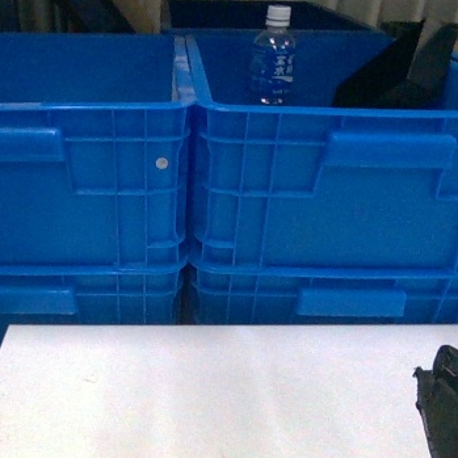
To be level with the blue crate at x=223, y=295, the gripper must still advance 353 millimetres.
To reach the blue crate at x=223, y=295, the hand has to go right.
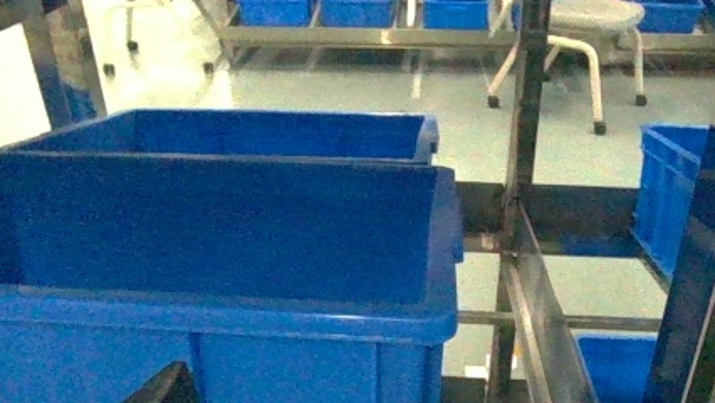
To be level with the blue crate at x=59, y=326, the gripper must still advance 211 millimetres.
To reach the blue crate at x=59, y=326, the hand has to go left.
